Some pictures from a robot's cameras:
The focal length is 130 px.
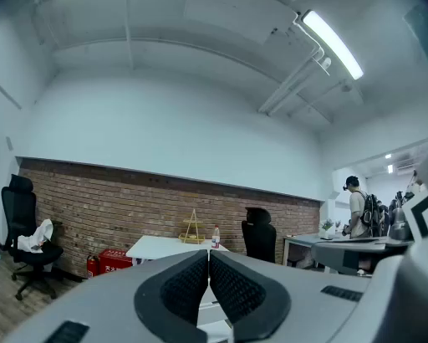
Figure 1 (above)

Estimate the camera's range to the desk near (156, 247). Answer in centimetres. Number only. 84
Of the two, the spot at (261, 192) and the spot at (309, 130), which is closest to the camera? spot at (261, 192)
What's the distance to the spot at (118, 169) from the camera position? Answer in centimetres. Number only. 122
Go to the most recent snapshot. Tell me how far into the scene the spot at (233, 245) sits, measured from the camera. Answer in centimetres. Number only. 142
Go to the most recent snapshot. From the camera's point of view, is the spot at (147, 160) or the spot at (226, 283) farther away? spot at (147, 160)
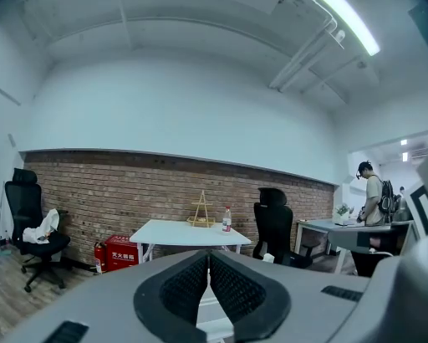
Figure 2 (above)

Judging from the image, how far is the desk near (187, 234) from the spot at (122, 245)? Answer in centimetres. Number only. 67
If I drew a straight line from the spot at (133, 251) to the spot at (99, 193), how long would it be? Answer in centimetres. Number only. 72
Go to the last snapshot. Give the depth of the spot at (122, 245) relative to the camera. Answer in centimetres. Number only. 86
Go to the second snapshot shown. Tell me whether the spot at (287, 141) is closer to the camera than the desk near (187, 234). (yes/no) no
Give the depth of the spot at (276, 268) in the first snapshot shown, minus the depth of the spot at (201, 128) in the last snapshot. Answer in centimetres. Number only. -125
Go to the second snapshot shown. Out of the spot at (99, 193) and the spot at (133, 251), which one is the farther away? spot at (99, 193)
